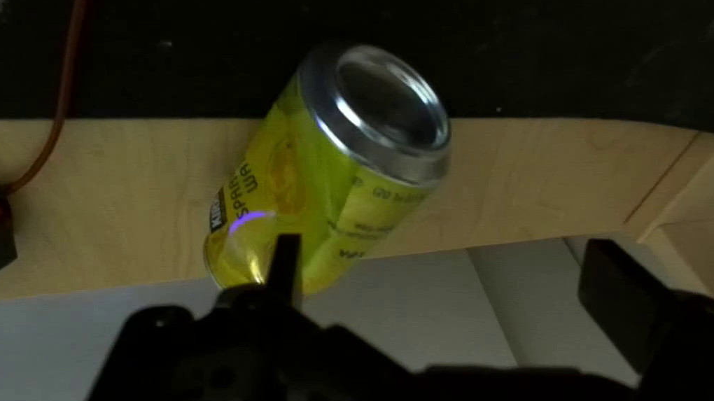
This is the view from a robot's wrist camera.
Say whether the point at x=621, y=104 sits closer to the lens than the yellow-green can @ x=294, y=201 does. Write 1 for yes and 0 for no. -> 0
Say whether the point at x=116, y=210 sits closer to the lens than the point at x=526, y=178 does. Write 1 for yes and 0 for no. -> 1
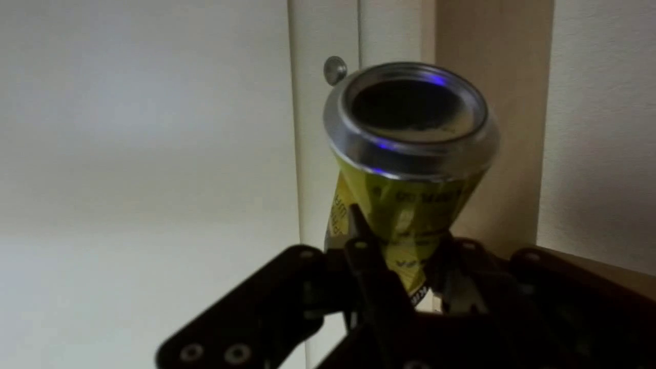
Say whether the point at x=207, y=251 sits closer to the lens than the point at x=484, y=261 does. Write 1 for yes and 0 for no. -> 0
